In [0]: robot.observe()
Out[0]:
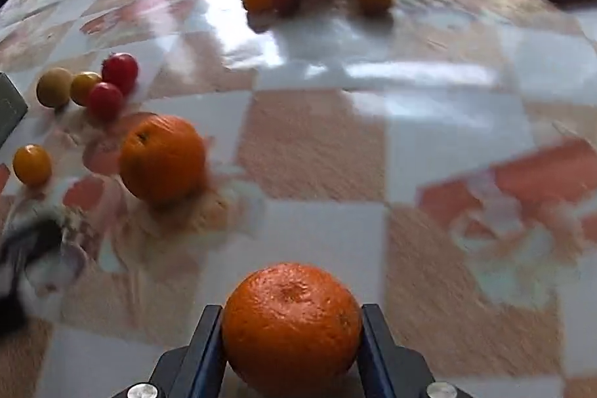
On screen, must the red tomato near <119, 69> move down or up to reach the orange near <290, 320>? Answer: down
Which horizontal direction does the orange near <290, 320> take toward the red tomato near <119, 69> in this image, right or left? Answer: left
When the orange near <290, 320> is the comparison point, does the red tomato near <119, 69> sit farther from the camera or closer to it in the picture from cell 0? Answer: farther
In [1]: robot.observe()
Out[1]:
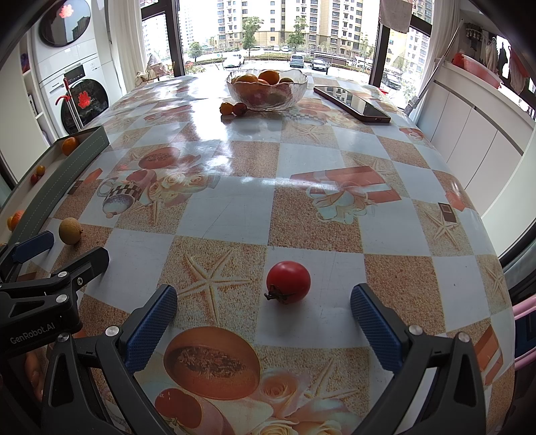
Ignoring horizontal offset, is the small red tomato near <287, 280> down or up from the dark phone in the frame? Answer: down
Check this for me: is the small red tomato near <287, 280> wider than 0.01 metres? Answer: Yep.
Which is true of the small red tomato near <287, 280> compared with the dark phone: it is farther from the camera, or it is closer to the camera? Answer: closer
